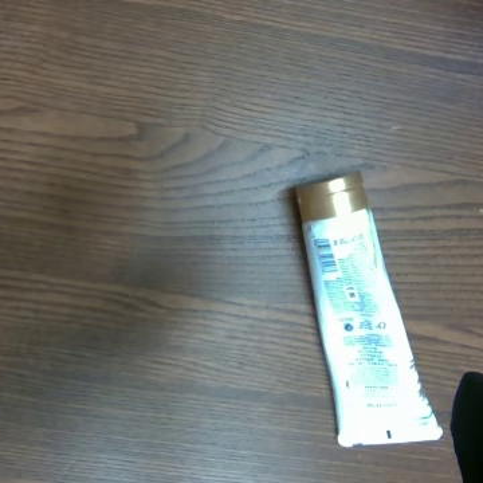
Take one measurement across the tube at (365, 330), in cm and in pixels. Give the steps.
Real size ≈ 19.9 cm
Edge pixels: (332, 180), (391, 441)
Apparent size = √((391 − 332)² + (441 − 180)²) = 268 px
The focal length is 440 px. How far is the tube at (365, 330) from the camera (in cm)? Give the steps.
Distance from the camera = focal length × real size ÷ apparent size = 440 × 19.9 ÷ 268 = 32.7 cm
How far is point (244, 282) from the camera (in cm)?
34.0
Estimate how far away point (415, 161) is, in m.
0.345
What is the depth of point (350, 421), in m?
0.328
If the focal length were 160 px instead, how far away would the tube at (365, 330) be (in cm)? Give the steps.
Distance from the camera = focal length × real size ÷ apparent size = 160 × 19.9 ÷ 268 = 11.9 cm
